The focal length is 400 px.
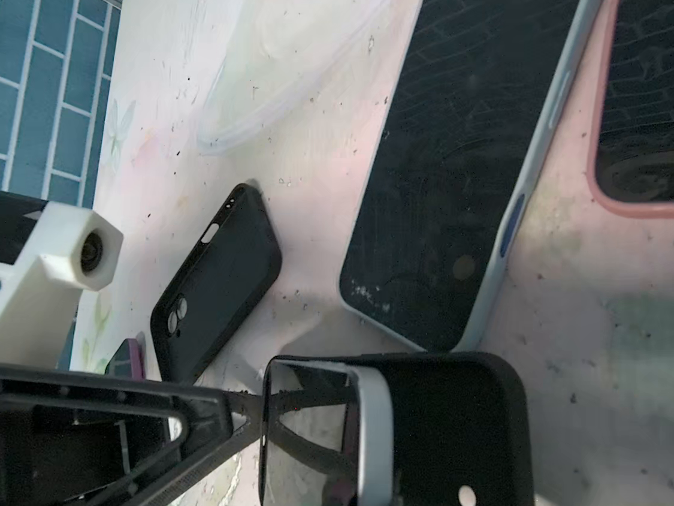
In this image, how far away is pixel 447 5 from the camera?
6.76 inches

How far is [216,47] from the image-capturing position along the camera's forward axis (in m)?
0.362

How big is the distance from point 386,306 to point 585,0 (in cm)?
11.9

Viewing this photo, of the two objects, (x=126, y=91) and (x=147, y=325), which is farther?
(x=126, y=91)

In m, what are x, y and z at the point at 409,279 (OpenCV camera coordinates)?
(0.030, 0.011, 0.162)

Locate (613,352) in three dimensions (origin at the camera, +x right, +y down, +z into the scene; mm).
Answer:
(84, 28, 115)

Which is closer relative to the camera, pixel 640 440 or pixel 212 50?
pixel 640 440

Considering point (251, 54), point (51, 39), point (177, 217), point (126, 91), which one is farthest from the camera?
point (51, 39)

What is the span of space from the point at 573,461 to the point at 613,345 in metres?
0.036

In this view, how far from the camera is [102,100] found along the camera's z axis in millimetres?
647

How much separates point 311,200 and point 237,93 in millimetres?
136

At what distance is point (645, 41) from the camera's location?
0.116 m

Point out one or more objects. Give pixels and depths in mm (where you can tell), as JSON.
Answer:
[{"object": "black phone case", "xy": [467, 469]}, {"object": "clear case", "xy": [305, 63]}, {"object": "black-cased phone", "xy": [211, 282], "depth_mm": 293}]

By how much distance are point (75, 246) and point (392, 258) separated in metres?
0.128

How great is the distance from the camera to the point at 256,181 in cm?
28.0

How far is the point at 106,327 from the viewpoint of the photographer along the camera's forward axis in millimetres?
457

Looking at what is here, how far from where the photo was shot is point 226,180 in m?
0.312

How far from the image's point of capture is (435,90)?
0.168 metres
